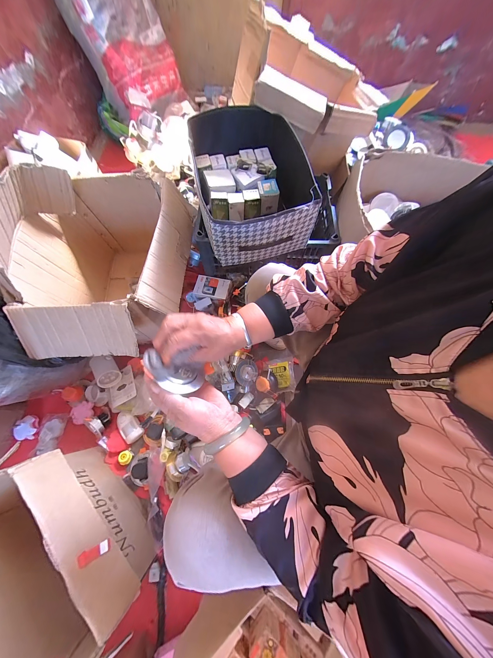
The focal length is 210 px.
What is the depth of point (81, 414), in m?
0.73
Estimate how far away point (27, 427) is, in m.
0.70
